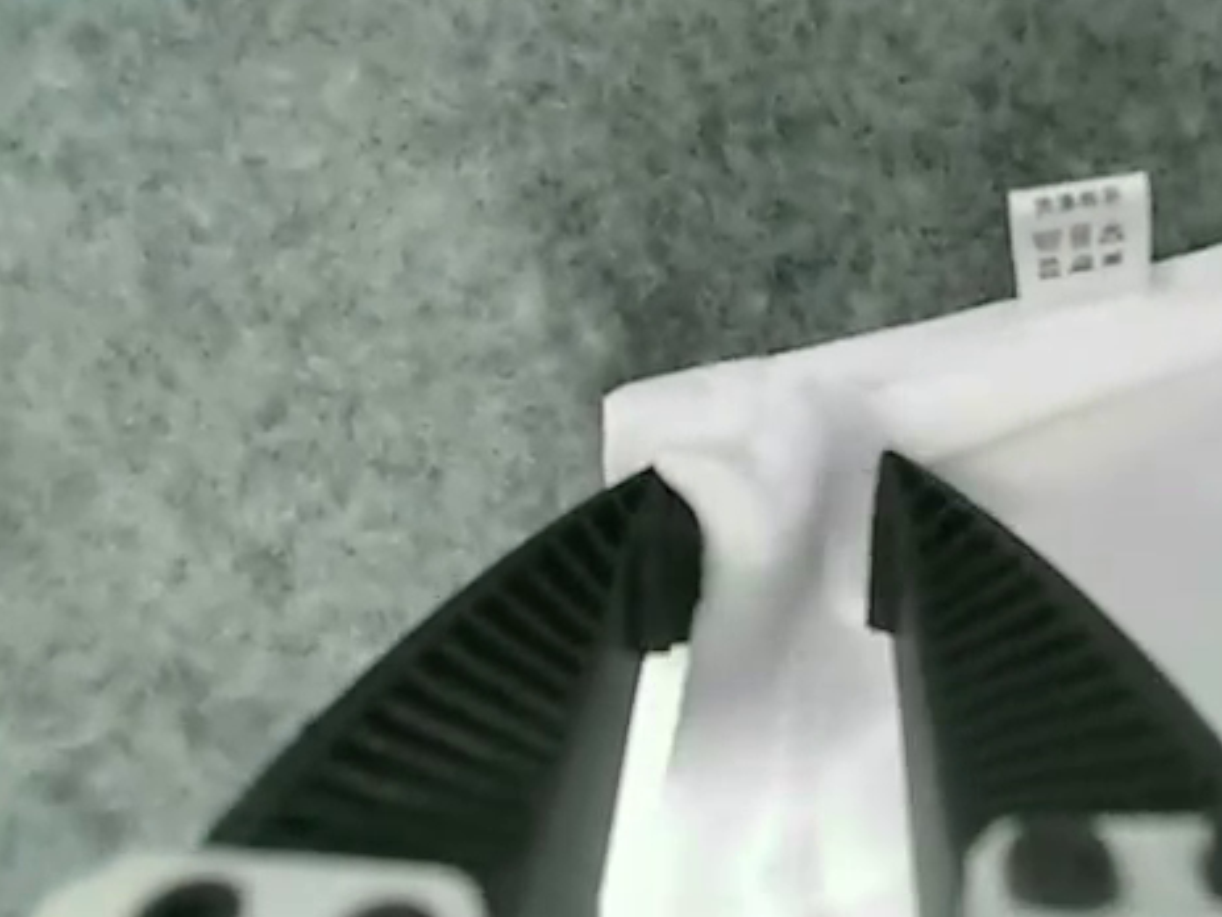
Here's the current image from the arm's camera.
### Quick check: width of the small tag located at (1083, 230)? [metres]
0.015 m

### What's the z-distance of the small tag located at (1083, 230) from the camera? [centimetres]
12.8 cm

